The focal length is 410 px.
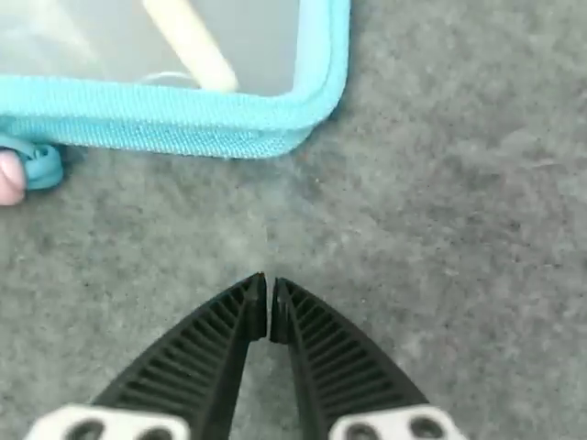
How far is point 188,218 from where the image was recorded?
13.7cm

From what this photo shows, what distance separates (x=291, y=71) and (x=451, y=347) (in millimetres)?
109

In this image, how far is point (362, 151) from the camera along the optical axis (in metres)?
0.144

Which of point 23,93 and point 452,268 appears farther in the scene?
point 452,268

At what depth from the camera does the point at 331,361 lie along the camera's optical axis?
0.305 feet

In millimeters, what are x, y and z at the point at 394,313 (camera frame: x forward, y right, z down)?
(139, 31, 31)

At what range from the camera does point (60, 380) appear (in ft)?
0.425

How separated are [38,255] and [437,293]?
131 millimetres

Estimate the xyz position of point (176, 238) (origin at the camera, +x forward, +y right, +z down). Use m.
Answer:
(0.136, -0.041, 0.006)

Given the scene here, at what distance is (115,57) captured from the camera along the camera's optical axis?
5.50 inches

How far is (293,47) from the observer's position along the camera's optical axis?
14.5 cm

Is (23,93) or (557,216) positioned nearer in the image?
(23,93)

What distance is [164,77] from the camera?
140 mm

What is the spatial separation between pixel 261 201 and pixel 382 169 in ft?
0.141

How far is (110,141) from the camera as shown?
0.426ft

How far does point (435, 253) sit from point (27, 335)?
13.5cm

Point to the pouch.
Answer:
[184,120]
